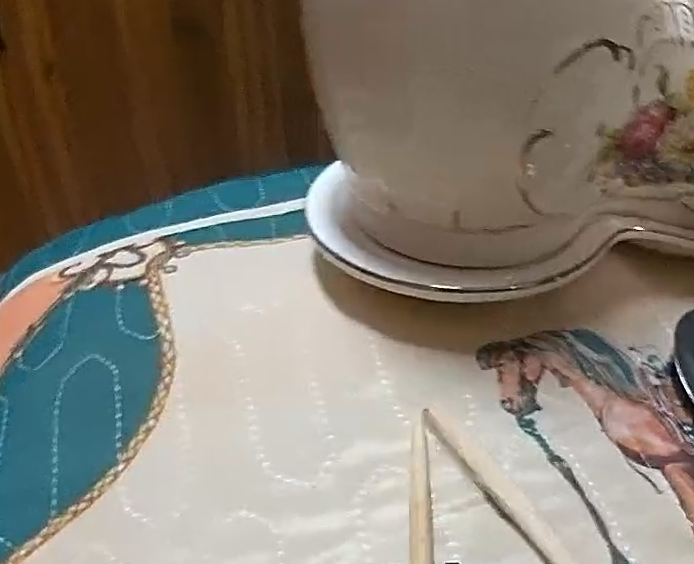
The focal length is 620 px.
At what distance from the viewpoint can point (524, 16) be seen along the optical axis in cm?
12.3

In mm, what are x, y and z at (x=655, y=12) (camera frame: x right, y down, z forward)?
(75, -76, 137)

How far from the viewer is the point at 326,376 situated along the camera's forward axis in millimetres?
172

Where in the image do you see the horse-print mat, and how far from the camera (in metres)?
(226,498), 0.142 metres

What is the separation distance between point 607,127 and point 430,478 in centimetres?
10.2

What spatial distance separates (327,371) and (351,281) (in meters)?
0.041

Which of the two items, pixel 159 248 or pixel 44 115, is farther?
pixel 44 115

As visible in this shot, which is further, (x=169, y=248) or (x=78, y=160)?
(x=78, y=160)

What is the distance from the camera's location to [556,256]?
6.94 inches

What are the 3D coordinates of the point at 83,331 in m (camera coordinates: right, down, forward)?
(-0.088, 0.012, 0.193)

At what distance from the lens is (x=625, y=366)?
166 mm

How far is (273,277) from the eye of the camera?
0.686 ft

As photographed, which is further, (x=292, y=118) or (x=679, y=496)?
(x=292, y=118)

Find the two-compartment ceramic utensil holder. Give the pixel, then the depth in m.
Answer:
(486, 58), 0.130 m

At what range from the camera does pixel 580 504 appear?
0.132m

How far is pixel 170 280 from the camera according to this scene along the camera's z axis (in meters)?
0.210

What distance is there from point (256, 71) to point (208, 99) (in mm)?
90

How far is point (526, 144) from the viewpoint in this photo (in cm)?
14.4

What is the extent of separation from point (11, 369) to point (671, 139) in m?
0.218
